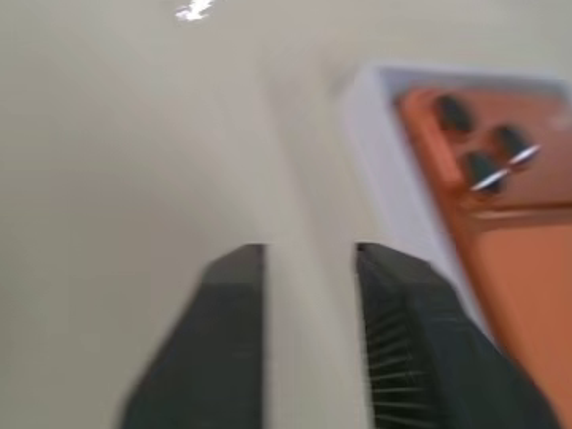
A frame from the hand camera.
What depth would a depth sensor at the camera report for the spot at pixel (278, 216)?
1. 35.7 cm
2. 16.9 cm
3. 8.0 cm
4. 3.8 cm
2. 16.9 cm
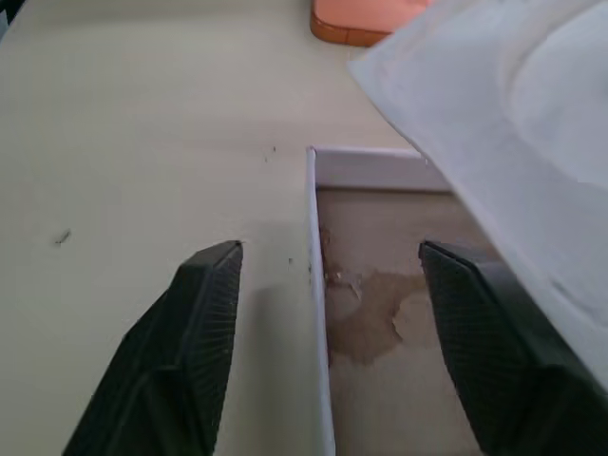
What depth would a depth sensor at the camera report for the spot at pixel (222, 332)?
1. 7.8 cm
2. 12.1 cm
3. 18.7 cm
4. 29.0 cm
1. 7.8 cm
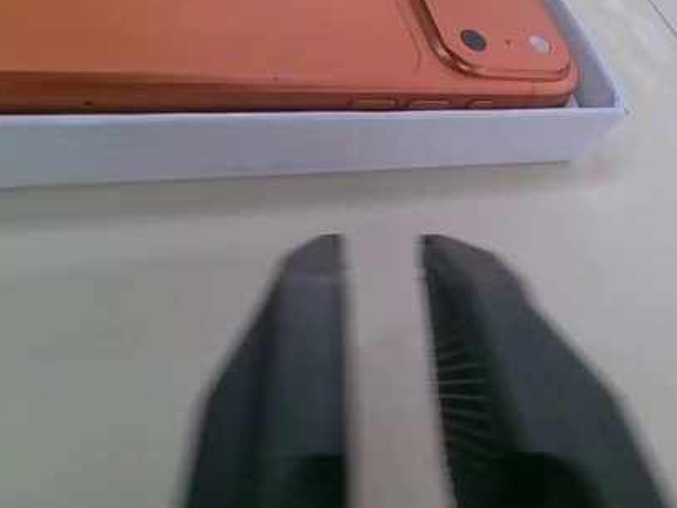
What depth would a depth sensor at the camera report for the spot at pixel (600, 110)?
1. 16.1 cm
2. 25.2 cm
1. 16.1 cm
